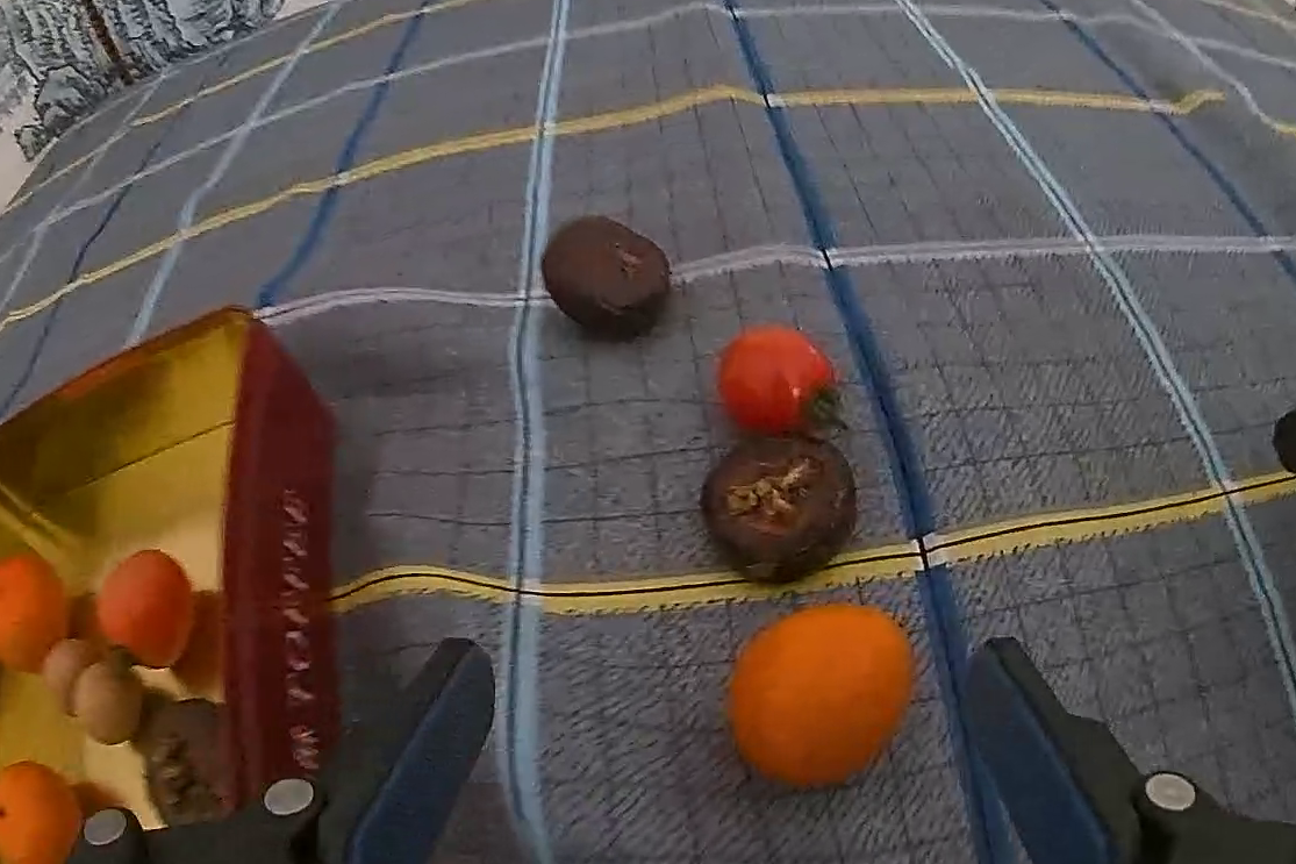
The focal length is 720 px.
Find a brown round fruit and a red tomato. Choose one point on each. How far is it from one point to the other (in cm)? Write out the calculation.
Brown round fruit: pixel (779, 502), depth ~ 16.4 cm
Red tomato: pixel (779, 383), depth ~ 17.7 cm
Offset in the image plane ~ 2.9 cm
Depth offset = 17.7 - 16.4 = 1.3 cm
Total distance = sqrt(offset in the image plane**2 + depth offset**2) = sqrt(2.9**2 + 1.3**2) = 3.2 cm
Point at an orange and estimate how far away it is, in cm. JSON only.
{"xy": [817, 697], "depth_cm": 13.0}
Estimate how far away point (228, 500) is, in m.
0.136
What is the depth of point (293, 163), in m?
0.302
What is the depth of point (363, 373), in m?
0.214
